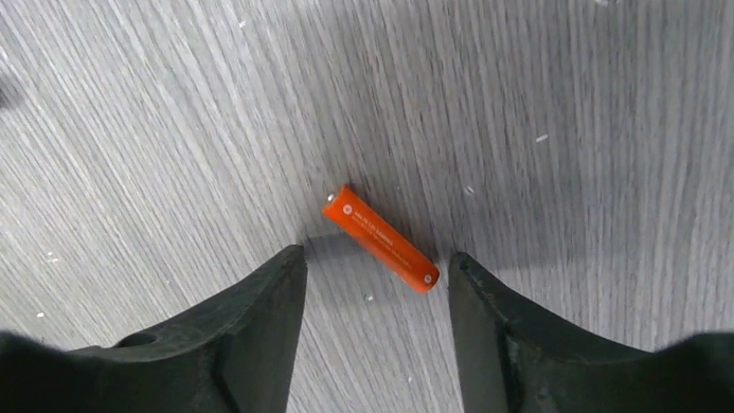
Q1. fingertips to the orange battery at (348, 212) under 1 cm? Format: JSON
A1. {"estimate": false}

